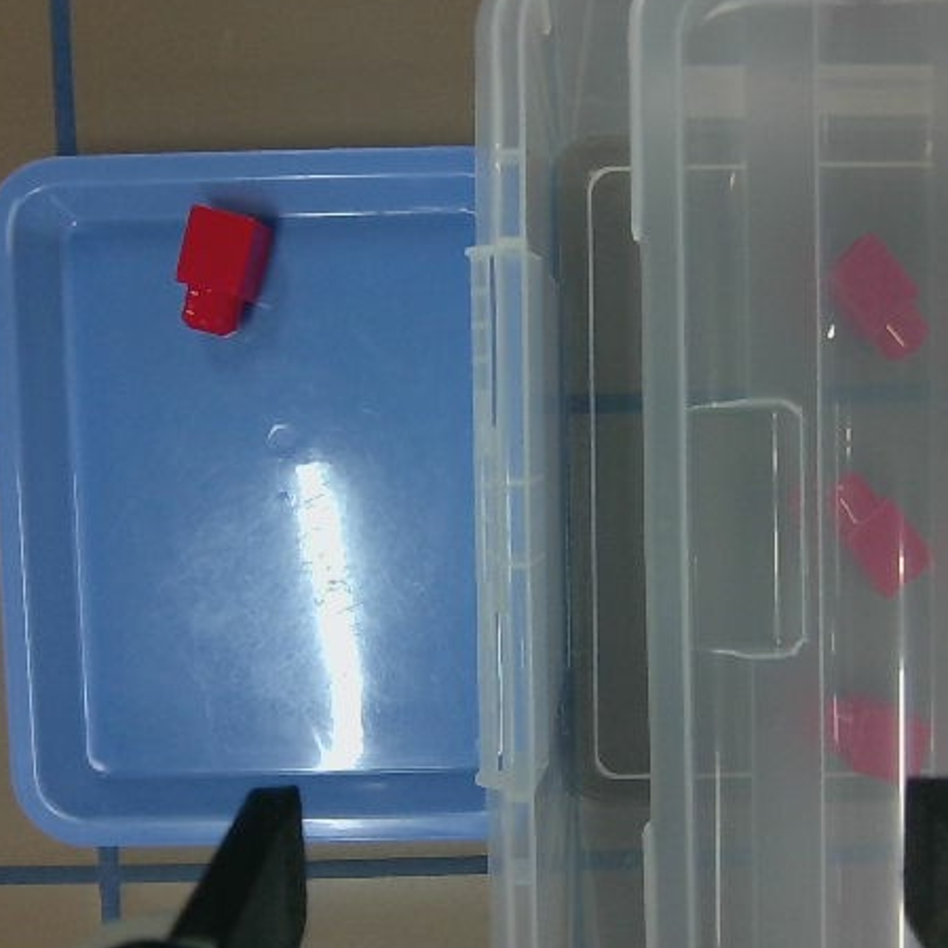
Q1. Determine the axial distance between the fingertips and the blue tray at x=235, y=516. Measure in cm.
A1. Around 33.7 centimetres to go.

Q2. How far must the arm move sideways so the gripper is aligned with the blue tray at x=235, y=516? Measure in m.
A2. 0.160 metres to the left, more or less.

